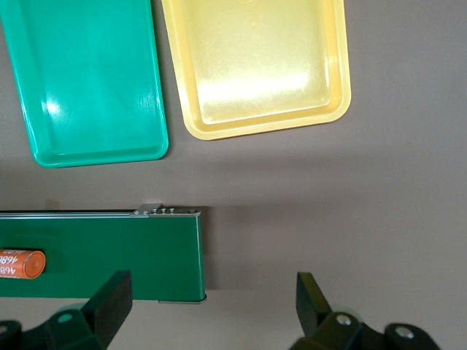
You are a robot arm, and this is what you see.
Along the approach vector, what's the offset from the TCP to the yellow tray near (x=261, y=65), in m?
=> About 0.317 m along the axis.
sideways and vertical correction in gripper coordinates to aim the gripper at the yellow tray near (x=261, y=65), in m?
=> Move the gripper 0.056 m right and 0.204 m up.
